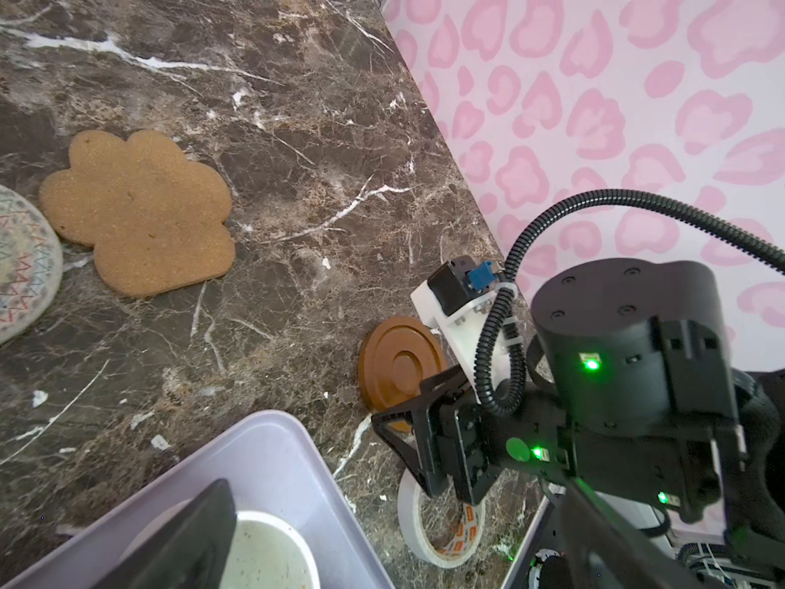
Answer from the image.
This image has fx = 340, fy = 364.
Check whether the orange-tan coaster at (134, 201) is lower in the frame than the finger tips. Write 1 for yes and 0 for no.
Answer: 0.
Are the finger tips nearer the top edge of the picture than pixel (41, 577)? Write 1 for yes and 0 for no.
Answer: 1.
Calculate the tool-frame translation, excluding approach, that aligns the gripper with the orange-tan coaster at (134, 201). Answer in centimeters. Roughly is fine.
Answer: Left by 19 centimeters and up by 4 centimeters.
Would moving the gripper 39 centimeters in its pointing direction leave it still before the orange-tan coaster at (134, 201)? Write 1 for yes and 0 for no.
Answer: 0
